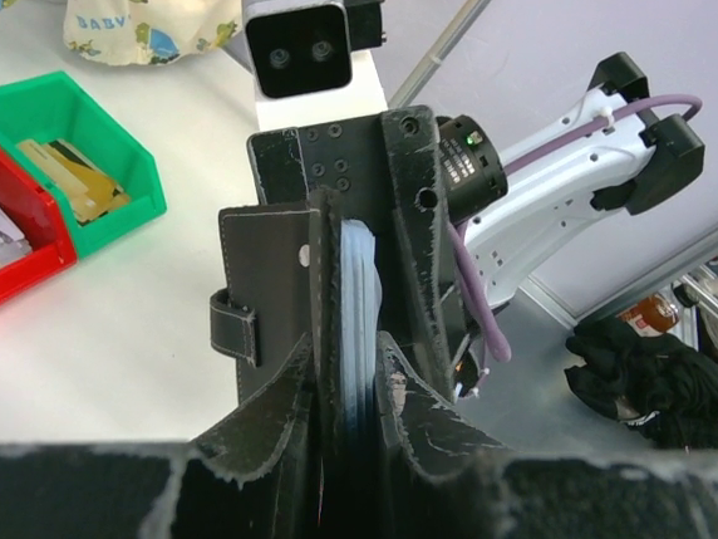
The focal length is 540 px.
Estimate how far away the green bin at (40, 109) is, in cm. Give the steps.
Real span ~ 18.3 cm
Edge pixels: (16, 83), (133, 229)
Span in the image = sqrt((133 - 16)**2 + (229 - 83)**2) = 187 px
Depth = focal length * real span / span in the image = 540 * 18.3 / 187 = 52.8 cm
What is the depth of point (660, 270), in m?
0.850
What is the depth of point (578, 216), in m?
0.474
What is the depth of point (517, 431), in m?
0.740
